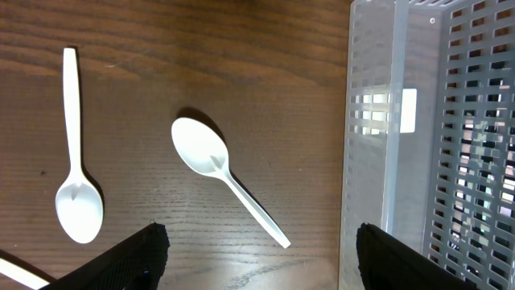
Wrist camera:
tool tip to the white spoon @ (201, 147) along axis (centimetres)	13.9
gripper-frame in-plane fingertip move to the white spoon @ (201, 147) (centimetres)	5.1 to the left; 3.3 down
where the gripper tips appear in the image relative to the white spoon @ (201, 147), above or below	below
